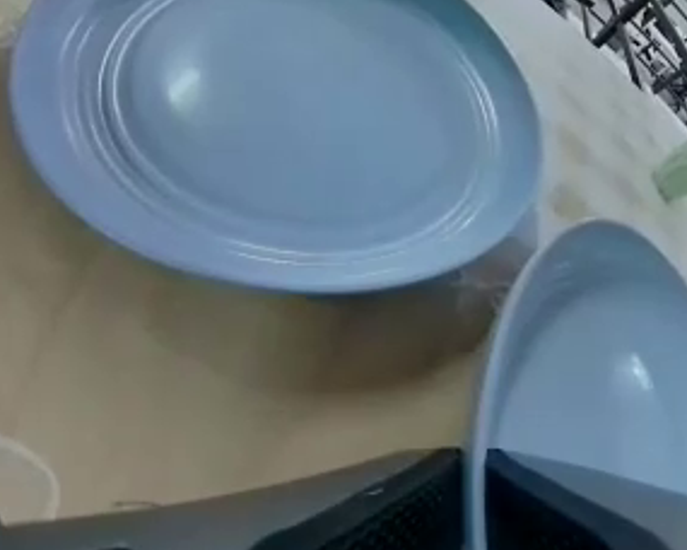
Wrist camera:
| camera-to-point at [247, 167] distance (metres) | 0.150 |
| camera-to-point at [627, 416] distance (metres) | 0.144 |
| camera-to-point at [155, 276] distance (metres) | 0.135 |
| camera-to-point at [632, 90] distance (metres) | 0.358 |
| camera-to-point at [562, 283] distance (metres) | 0.142 |
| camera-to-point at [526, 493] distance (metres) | 0.074 |
